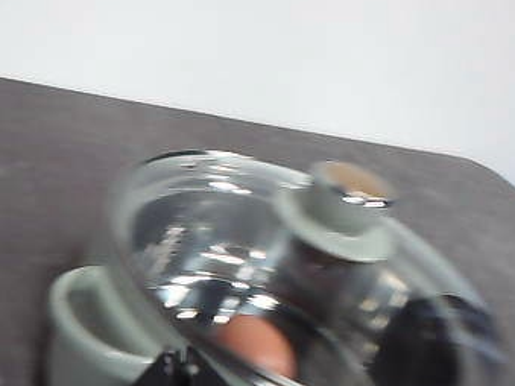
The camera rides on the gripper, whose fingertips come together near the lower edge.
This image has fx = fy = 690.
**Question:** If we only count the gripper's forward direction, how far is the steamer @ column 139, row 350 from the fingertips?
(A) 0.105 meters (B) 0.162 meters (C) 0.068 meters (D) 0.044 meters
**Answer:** B

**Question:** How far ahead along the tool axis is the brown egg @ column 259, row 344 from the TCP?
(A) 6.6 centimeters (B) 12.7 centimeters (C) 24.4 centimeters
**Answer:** C

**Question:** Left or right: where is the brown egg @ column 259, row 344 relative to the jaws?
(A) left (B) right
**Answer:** B

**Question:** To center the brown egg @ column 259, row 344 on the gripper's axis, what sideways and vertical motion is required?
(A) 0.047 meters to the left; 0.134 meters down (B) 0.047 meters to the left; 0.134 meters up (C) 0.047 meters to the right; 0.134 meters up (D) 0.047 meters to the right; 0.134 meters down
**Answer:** D

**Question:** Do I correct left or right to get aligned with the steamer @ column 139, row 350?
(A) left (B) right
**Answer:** A

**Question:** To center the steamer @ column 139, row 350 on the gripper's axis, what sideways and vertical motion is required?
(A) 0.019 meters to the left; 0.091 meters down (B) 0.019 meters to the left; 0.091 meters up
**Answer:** A

